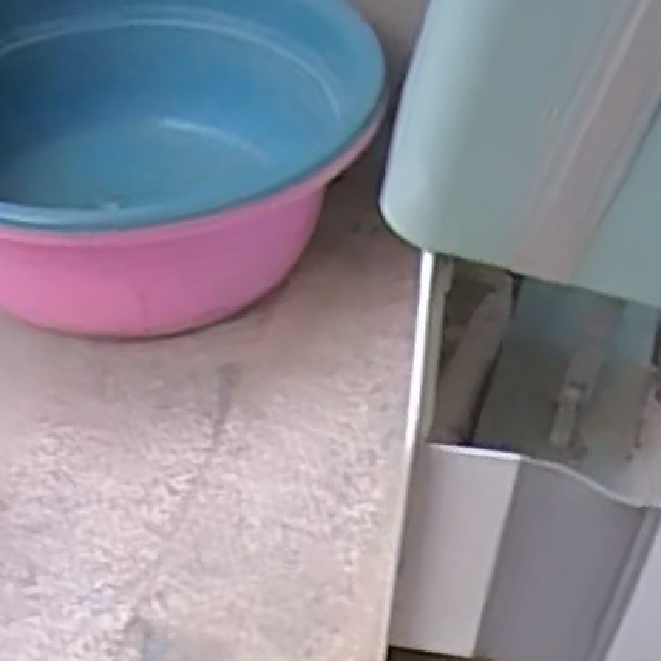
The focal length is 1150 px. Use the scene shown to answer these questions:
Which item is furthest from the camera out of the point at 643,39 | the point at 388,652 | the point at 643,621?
the point at 388,652

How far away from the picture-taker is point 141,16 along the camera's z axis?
1.162 meters

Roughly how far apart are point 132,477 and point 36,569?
4.55 inches

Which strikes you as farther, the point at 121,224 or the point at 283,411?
the point at 283,411

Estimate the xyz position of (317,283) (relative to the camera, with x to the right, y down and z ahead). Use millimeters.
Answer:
(-14, -44, 1117)

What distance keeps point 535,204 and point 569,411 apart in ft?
0.992

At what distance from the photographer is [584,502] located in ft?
1.992

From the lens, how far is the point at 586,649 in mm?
683

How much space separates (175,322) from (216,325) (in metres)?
0.063

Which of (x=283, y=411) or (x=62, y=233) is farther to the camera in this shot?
(x=283, y=411)

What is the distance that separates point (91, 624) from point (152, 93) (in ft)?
1.984

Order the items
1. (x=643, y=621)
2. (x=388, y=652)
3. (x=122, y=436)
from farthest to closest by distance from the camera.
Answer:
(x=122, y=436), (x=388, y=652), (x=643, y=621)

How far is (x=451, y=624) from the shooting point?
2.347 ft

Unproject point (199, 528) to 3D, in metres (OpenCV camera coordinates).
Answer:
(-0.102, 0.155, 0.882)

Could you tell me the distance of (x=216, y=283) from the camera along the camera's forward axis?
966 mm

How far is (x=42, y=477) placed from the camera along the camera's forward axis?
2.984 ft

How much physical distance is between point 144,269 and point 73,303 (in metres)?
0.102

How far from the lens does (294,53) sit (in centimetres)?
118.3

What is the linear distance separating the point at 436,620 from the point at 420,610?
0.012 meters

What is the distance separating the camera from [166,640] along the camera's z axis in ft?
2.613

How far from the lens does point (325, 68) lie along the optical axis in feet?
3.943

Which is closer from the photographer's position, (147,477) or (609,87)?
(609,87)

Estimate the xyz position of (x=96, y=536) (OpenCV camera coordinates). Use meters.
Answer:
(-0.181, 0.159, 0.867)
